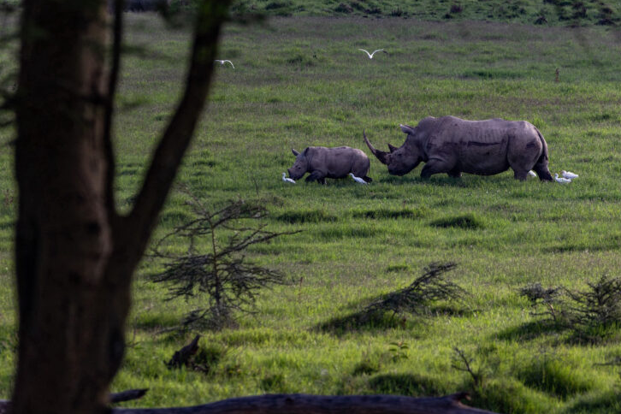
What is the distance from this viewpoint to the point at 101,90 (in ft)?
28.7

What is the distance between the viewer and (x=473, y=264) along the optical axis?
25057mm

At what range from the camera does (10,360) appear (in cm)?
1656

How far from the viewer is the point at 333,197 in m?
33.5

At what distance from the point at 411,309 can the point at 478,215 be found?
1046cm

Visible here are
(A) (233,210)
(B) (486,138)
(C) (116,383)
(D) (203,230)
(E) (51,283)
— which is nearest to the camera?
(E) (51,283)

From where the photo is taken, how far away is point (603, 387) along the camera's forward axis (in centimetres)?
1538

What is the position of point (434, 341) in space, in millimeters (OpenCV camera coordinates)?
(1205, 1313, 18151)

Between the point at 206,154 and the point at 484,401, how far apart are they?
24389mm

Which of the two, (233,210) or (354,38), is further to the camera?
(354,38)

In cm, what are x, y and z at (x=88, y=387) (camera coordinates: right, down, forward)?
(-99, 81, 834)

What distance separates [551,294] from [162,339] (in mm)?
4234

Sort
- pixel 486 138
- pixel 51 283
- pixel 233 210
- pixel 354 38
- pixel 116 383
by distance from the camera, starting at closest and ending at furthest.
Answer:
pixel 51 283, pixel 116 383, pixel 233 210, pixel 486 138, pixel 354 38

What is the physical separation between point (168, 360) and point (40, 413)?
8236 millimetres

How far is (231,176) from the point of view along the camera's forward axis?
35.1 metres

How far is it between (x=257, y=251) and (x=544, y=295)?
27.9ft

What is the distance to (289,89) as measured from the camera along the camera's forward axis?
51022mm

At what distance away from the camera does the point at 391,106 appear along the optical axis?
4715 cm

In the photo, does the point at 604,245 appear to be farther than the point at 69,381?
Yes

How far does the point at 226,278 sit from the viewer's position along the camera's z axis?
18.9 metres

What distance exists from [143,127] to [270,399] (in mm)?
34654

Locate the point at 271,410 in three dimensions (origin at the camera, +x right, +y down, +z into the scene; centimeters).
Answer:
(-20, 106, 970)

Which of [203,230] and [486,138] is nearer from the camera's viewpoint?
[203,230]
